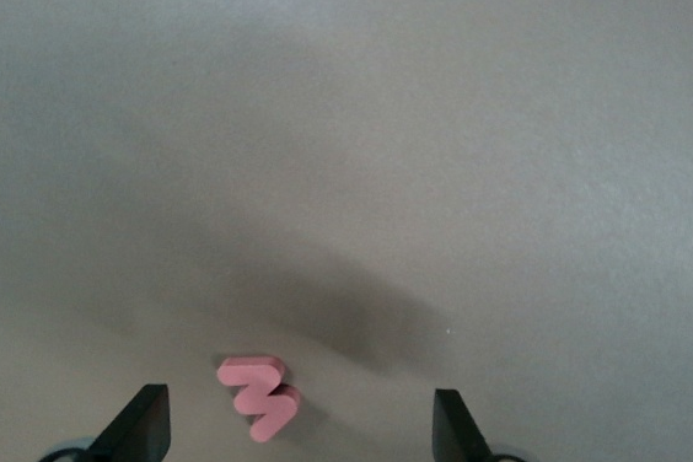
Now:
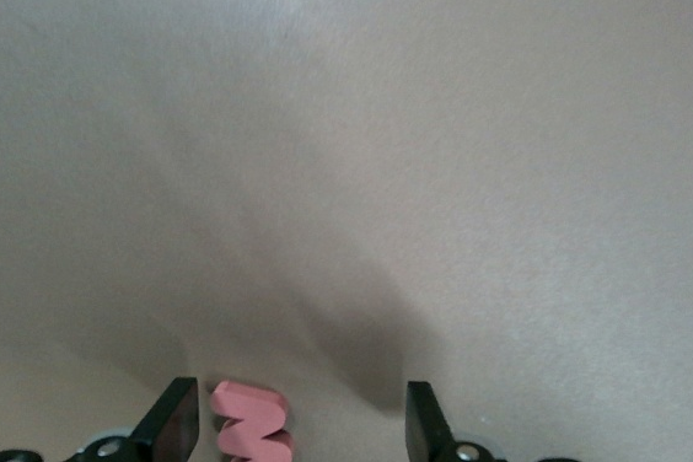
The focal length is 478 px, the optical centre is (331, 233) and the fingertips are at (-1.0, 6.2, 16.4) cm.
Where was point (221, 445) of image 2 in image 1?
[237, 407]
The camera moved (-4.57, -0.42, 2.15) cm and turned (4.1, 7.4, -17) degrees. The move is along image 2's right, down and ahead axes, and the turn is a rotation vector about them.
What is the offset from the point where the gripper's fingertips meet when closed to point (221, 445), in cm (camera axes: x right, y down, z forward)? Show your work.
Match in image 1: (237, 407)
Lens distortion: small
Corrected for the turn = (237, 407) rotated by (-4.1, -7.4, 17) degrees = (112, 407)
Shift in x = 112 - 221 = -109 px
Pixels from centre = 112 - 331 = -219 px
Depth = (focal length * move right - pixels from centre * move ahead) / shift = (478 * (-4.57) - (-219) * 2.15) / (-109) = (-2184.46 - (-470.85)) / (-109) = -1713.61 / (-109) = 15.7 cm
Right of the camera = (x - centre x) * depth / focal length = (221 - 331) * 15.7 / 478 = -3.6 cm
Down from the camera = (y - centre y) * depth / focal length = (445 - 233) * 15.7 / 478 = 7.0 cm
From the fingertips = (right, down, depth) - fingertips = (-3.6, 7.0, 15.7) - (-1.0, 6.2, 16.4) = (-2.6, 0.8, -0.7) cm
Would the fingertips close on that exact spot? maybe
